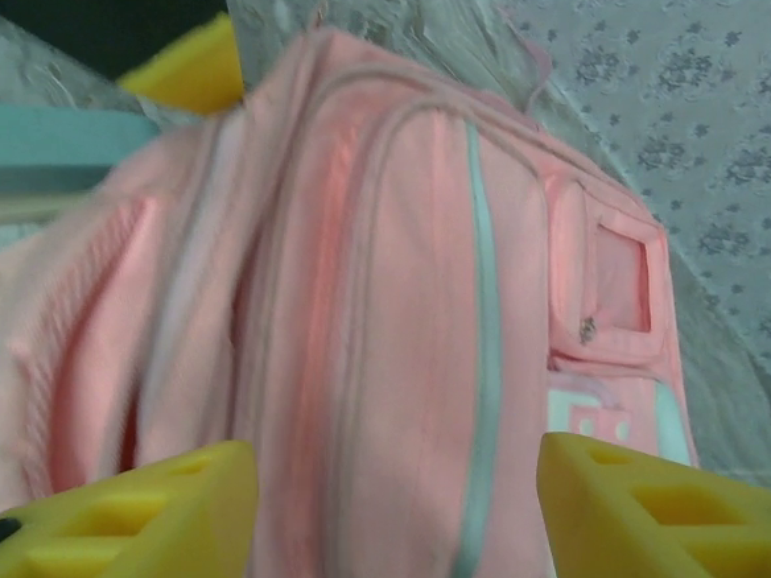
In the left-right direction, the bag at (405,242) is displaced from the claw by 0.5 centimeters right.
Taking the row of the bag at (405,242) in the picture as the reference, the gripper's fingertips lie below it.
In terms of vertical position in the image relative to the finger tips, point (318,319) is further up.
